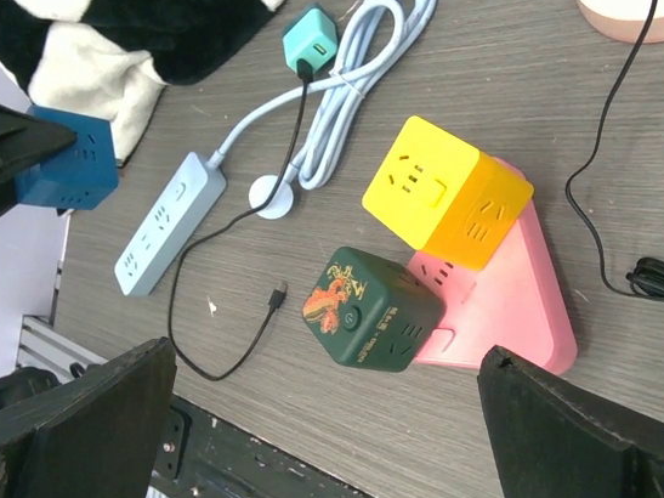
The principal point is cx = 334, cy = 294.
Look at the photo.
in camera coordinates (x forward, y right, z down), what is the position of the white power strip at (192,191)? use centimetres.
(50.0, -13.6, -9.8)

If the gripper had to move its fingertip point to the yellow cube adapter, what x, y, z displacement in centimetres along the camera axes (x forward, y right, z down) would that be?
(11.6, 5.9, -6.8)

